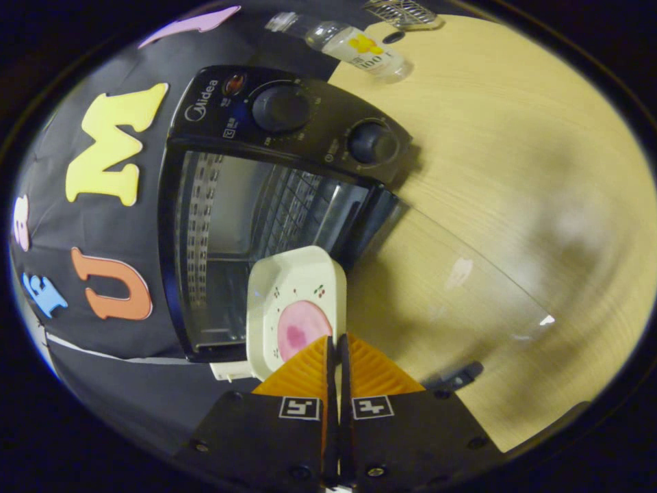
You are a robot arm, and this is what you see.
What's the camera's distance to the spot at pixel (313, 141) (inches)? 5.1
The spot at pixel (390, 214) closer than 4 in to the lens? no
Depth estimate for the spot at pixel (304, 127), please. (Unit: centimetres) 11.9
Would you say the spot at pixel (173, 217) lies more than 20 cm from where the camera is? no
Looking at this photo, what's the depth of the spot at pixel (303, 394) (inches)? 2.9
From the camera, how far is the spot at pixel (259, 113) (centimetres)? 9.7
